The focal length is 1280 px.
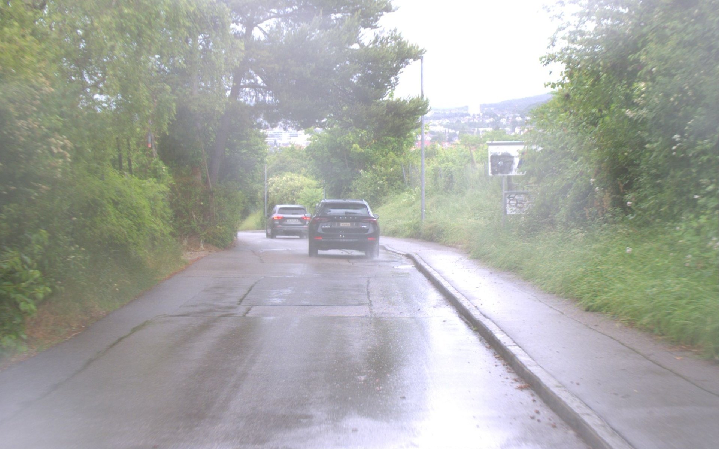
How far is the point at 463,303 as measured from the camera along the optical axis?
726 inches

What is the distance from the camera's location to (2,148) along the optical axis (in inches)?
483

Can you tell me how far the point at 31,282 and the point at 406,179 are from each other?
51.3 metres

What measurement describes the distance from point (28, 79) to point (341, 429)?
4.93m

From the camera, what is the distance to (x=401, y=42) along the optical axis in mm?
38801

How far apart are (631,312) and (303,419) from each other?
18.6ft

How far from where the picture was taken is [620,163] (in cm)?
2062

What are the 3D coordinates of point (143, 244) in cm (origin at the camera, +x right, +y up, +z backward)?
(-338, -38, -2037)

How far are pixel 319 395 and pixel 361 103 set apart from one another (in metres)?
29.9

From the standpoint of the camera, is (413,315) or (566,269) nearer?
(413,315)

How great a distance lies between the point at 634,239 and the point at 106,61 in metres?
7.70

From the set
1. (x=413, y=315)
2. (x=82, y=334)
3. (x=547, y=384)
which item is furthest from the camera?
(x=413, y=315)

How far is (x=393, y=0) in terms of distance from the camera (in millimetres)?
38650

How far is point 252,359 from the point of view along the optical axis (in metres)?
12.3

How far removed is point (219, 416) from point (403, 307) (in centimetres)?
879

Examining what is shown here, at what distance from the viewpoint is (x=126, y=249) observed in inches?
796

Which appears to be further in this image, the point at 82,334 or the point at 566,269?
the point at 566,269

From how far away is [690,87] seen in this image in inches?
617

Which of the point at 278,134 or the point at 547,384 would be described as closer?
the point at 547,384

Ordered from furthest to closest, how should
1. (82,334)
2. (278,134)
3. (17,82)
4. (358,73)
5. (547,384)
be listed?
(278,134) → (358,73) → (82,334) → (17,82) → (547,384)

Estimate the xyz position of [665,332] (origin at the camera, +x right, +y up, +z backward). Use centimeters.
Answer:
(291, -105, -1211)

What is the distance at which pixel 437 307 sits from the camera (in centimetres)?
1813

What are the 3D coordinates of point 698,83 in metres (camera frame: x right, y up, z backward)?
(4.22, 1.68, -15.83)
